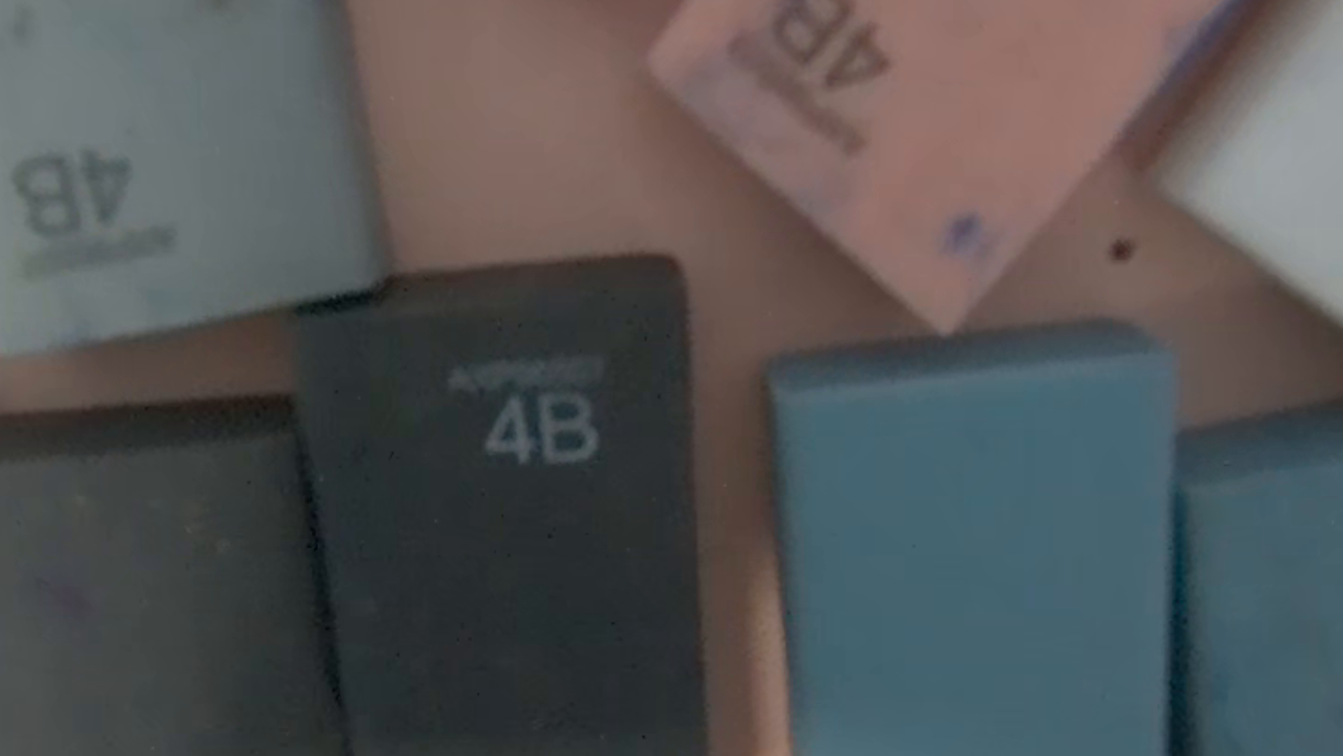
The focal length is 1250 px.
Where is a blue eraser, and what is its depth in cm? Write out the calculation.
Location: (963, 459)
Opposite edges: (789, 675), (1167, 651)
Span in the image = sqrt((1167 - 789)**2 + (675 - 651)**2) = 379 px
Real span ~ 2.5 cm
Depth = focal length * real span / span in the image = 1250 * 2.5 / 379 = 8.2 cm
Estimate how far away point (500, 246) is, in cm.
8.7
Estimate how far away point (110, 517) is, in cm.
8.2
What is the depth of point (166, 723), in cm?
8.7
